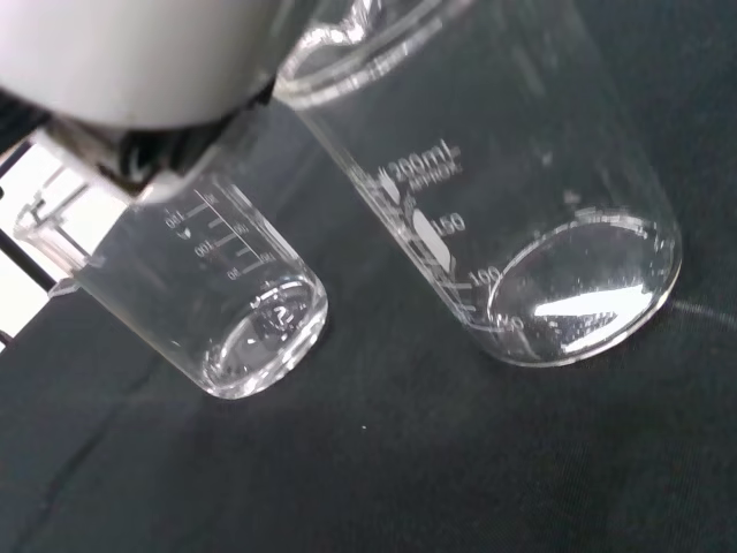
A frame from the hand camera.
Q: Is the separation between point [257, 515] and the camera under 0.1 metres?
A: nope
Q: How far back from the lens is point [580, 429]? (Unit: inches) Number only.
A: 6.7
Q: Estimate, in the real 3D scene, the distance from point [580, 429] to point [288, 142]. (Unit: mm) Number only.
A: 335
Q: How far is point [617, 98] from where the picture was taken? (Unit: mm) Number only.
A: 264
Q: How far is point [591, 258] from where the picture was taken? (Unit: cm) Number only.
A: 18.5
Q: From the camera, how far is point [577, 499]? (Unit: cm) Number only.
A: 15.8
